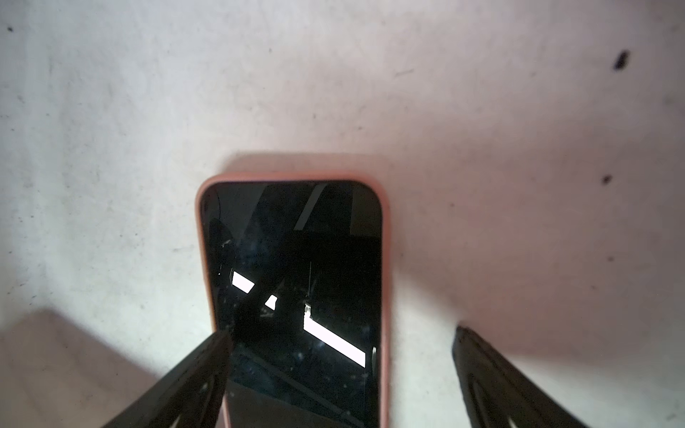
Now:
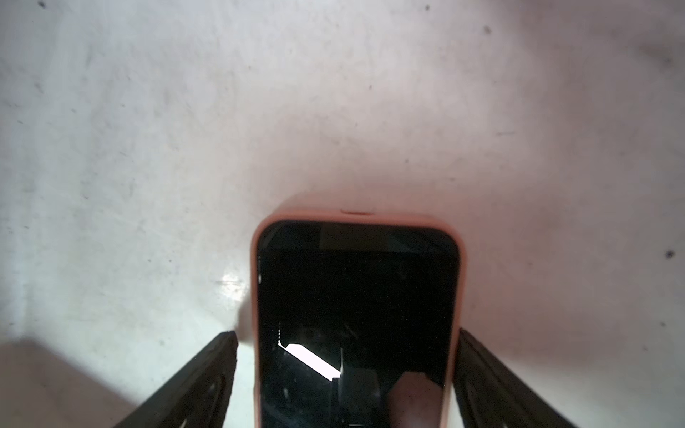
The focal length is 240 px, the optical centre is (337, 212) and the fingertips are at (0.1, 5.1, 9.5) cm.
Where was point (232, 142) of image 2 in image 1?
[165, 122]
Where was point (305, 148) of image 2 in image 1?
[224, 118]
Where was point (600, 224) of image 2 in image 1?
[521, 155]
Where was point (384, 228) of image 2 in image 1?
[306, 184]
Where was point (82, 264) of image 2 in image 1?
[75, 244]
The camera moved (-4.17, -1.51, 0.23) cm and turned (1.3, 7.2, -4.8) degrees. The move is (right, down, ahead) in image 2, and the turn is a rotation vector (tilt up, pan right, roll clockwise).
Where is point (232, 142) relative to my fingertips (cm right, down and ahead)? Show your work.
In image 1: (165, 122)
Lens distortion: small
With the camera's turn undone = (165, 122) rotated by (-1.3, -7.2, 4.8) degrees = (126, 102)
Parallax in x = 126 - 232 = -106 px
Pixels from centre = 126 - 337 = -211 px
Depth = (focal length × move right - pixels from centre × move ahead) / parallax = (240 × (-4.17) - (-211) × 0.23) / (-106) = (-1000.8 - (-48.53)) / (-106) = -952.27 / (-106) = 9.0 cm
Right of the camera ≈ -4.0 cm
Down from the camera ≈ -2.4 cm
From the fingertips = (right, down, depth) - fingertips = (-4.0, -2.4, 9.0) - (0.1, 5.1, 9.5) = (-4.1, -7.5, -0.5) cm
Is that point where the fingertips would close? no
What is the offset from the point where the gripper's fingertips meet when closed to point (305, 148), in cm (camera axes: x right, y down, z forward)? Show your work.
In image 1: (224, 118)
Lens distortion: small
With the camera's turn undone = (224, 118) rotated by (-1.3, -7.2, 4.8) degrees = (195, 107)
Parallax in x = 195 - 305 = -110 px
Pixels from centre = 195 - 337 = -142 px
Depth = (focal length × move right - pixels from centre × move ahead) / parallax = (240 × (-4.17) - (-142) × 0.23) / (-110) = (-1000.8 - (-32.66)) / (-110) = -968.14 / (-110) = 8.8 cm
Right of the camera = (x - centre x) × depth / focal length = (305 - 337) × 8.8 / 240 = -1.2 cm
Down from the camera = (y - centre y) × depth / focal length = (148 - 212) × 8.8 / 240 = -2.3 cm
From the fingertips = (right, down, depth) - fingertips = (-1.2, -2.3, 8.8) - (0.1, 5.1, 9.5) = (-1.3, -7.4, -0.7) cm
Is that point where the fingertips would close? no
